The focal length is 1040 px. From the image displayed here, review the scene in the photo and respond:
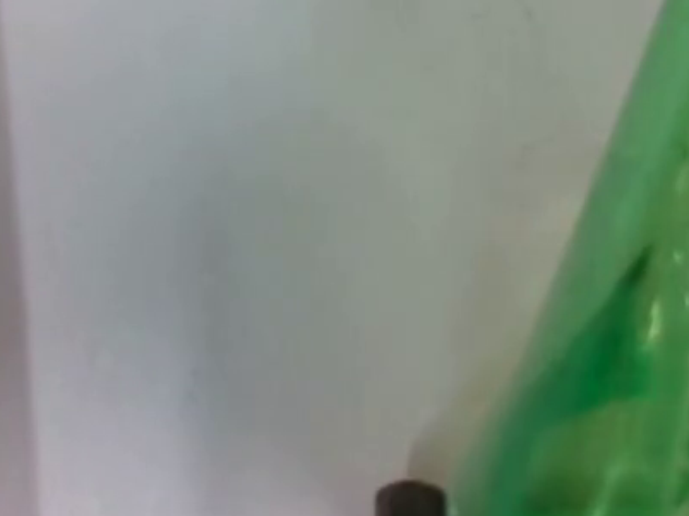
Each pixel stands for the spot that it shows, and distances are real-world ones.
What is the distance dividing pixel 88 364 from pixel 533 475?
4.6 centimetres

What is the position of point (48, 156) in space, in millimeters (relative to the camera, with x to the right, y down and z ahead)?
(-29, -10, 100)

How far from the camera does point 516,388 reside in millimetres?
102

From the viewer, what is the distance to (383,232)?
4.12 inches

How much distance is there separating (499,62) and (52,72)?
42 mm

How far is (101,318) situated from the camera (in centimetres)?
10.4

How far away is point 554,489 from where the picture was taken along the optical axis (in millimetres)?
102

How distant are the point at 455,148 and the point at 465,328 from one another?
1.8 centimetres

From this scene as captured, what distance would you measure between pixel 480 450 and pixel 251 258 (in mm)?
29

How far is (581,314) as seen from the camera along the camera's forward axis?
102 mm

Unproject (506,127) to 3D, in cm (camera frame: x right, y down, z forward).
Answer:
(1.5, -1.2, 10.1)

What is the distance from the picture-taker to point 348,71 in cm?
10.3

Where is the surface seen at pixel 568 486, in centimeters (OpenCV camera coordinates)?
(2.2, 2.2, 10.3)

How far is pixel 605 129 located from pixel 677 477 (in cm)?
3.3

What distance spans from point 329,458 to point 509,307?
25 mm

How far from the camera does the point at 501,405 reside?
0.336 feet

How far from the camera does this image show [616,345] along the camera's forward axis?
10.3 cm

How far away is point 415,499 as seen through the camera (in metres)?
0.108
